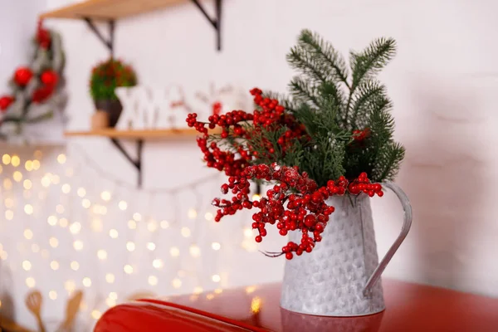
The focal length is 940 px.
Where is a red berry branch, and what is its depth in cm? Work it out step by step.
Location: (288, 181)
Opposite edges: (193, 113), (326, 222)
Size in the image = sqrt((326 - 193)^2 + (222 - 113)^2) = 172 px
Physical size ≈ 29.0 cm
Depth = focal length * physical size / size in the image = 940 * 29.0 / 172 = 158.5 cm
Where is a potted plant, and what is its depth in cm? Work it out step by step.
Location: (316, 174)
Opposite edges: (306, 30), (326, 314)
Size in the image = sqrt((326 - 306)^2 + (314 - 30)^2) = 285 px
Physical size ≈ 51.0 cm
Depth = focal length * physical size / size in the image = 940 * 51.0 / 285 = 168.2 cm
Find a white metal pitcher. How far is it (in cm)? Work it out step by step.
Location: (342, 263)
Opposite edges: (305, 313), (397, 185)
Size in the image = sqrt((397 - 305)^2 + (313 - 185)^2) = 158 px
Physical size ≈ 28.0 cm
Depth = focal length * physical size / size in the image = 940 * 28.0 / 158 = 166.6 cm
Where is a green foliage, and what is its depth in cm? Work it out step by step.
Location: (341, 111)
Opposite edges: (319, 36), (353, 178)
Size in the image = sqrt((353 - 319)^2 + (178 - 36)^2) = 146 px
Physical size ≈ 26.4 cm
Depth = focal length * physical size / size in the image = 940 * 26.4 / 146 = 170.0 cm
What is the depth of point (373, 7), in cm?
212.2
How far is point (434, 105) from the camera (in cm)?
199.5
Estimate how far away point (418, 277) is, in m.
2.028
